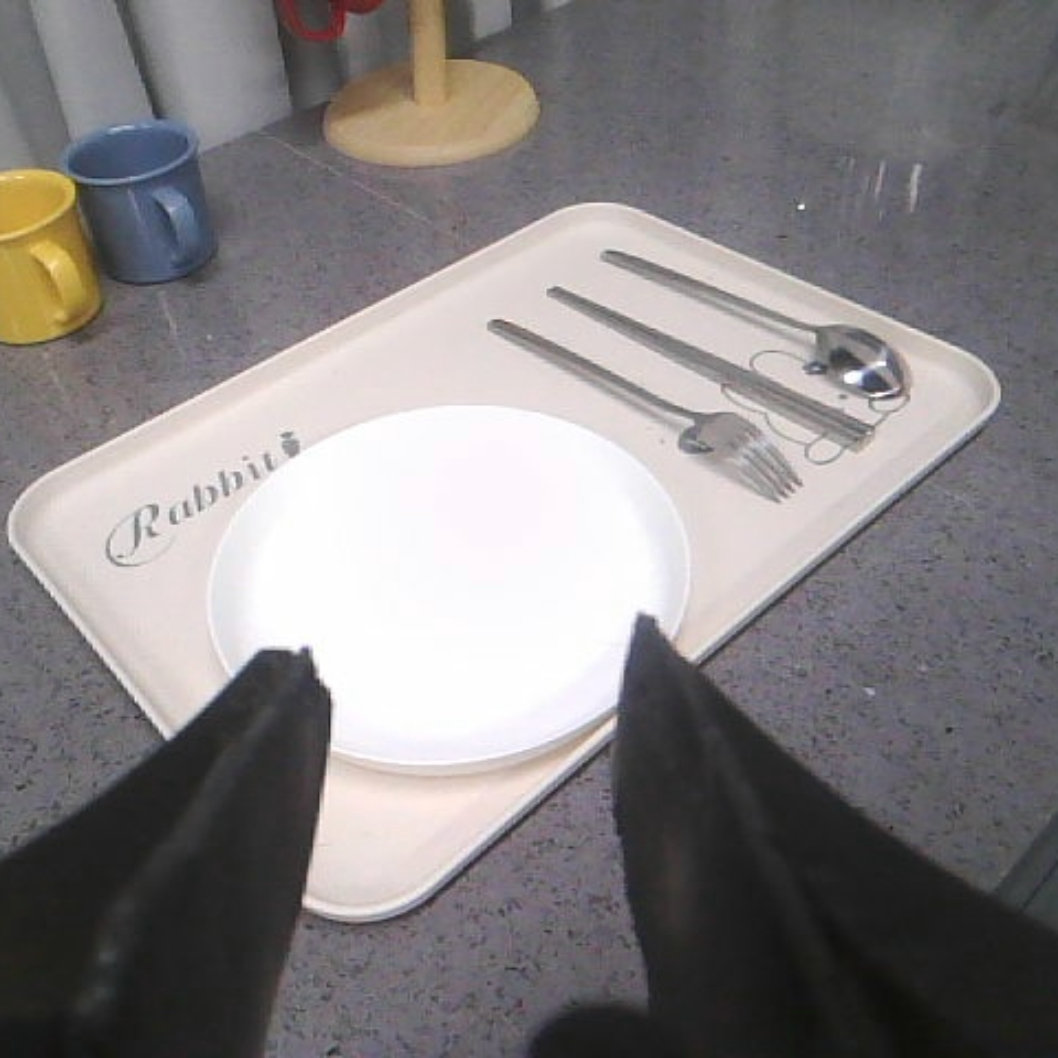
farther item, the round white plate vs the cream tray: cream tray
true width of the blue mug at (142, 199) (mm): 65
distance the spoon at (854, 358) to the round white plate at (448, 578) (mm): 227
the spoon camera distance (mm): 508
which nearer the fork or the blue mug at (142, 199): fork
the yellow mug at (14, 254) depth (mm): 541
